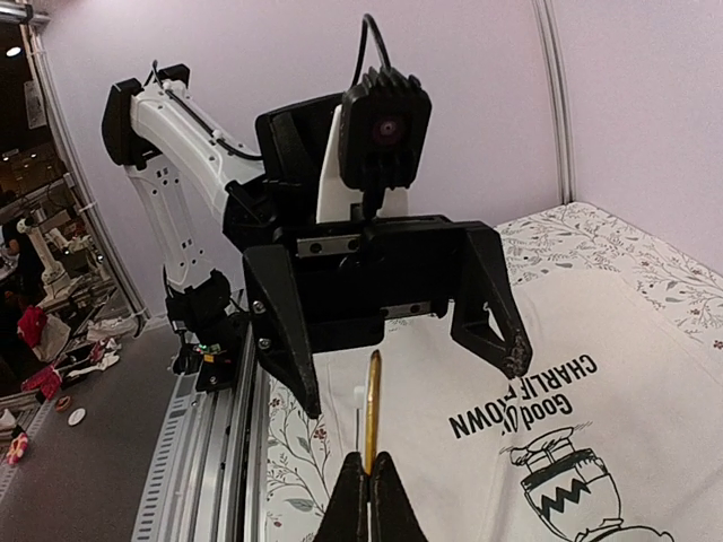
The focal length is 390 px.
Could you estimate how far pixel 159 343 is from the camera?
0.69 meters

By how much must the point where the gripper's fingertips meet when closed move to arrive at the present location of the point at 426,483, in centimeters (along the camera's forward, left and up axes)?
(23.1, -5.9, -15.0)

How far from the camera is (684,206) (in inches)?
18.86

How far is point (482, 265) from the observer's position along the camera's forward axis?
0.18 meters

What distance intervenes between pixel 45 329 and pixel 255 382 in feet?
8.38

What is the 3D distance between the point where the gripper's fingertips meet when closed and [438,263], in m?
0.13

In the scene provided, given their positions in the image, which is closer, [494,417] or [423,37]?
[494,417]

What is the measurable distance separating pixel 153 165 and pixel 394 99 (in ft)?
1.29

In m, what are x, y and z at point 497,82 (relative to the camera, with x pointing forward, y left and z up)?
(0.695, -0.276, 0.383)

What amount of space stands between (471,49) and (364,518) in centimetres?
79.5

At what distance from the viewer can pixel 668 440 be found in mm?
266

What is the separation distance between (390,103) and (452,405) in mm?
348

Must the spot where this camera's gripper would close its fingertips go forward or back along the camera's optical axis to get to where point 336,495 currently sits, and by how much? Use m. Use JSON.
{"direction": "back", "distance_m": 0.022}

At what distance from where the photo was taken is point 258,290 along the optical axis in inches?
6.49

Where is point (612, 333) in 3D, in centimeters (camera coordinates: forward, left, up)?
(41.8, -31.9, -8.2)

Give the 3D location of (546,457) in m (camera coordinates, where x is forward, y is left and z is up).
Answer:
(0.308, -0.174, -0.179)

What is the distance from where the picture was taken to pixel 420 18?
24.42 inches

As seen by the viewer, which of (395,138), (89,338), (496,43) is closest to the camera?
(395,138)

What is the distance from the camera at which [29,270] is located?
7.493 ft

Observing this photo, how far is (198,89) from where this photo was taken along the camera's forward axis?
0.61m

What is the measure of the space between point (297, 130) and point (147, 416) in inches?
19.77

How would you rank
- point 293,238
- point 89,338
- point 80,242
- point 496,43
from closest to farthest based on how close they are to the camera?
point 293,238 < point 496,43 < point 89,338 < point 80,242

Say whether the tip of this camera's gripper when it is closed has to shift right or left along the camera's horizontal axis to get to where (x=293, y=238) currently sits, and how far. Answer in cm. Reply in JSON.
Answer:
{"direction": "left", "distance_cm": 3.7}

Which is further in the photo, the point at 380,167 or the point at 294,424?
the point at 294,424

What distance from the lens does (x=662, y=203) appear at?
20.84 inches

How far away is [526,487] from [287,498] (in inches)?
9.28

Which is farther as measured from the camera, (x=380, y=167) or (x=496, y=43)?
(x=496, y=43)
